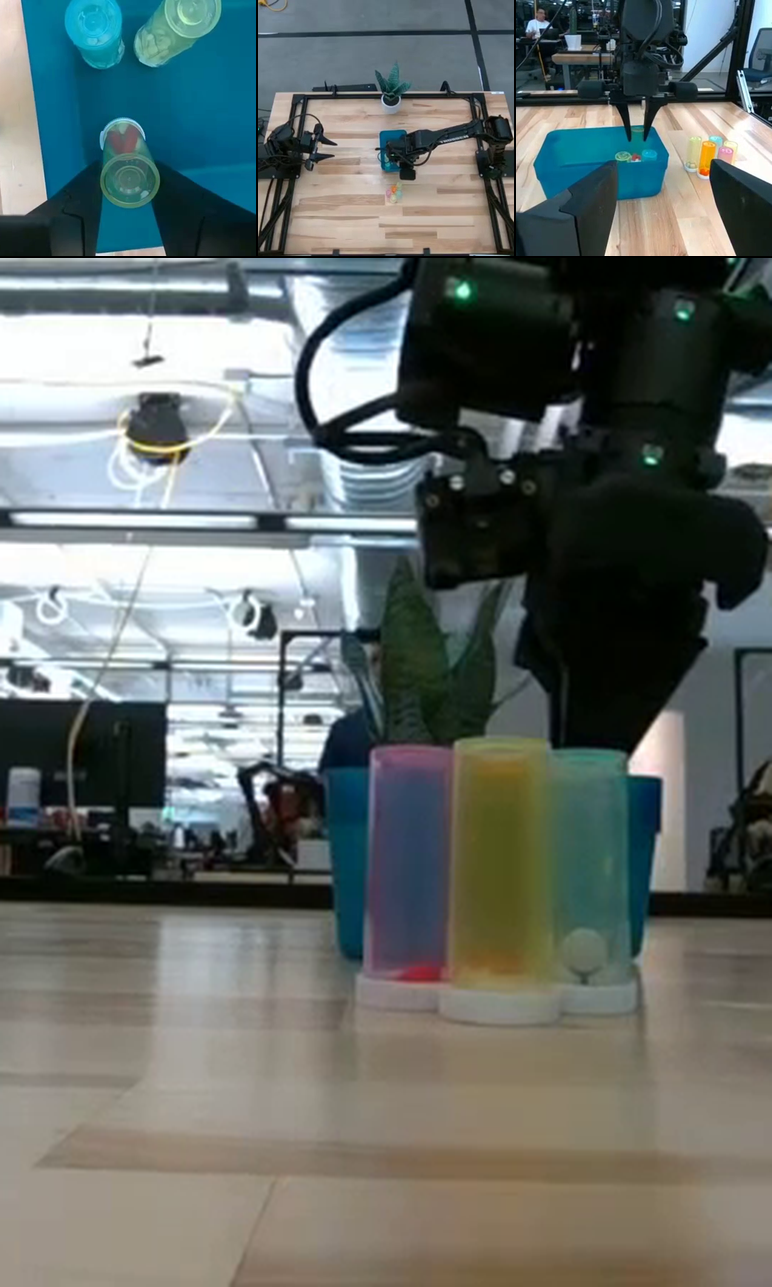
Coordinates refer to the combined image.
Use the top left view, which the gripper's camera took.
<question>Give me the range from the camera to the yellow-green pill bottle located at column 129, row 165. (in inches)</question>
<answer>3.7</answer>
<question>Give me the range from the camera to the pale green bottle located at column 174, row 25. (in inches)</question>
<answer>3.7</answer>
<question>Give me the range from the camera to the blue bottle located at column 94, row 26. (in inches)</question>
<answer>3.5</answer>
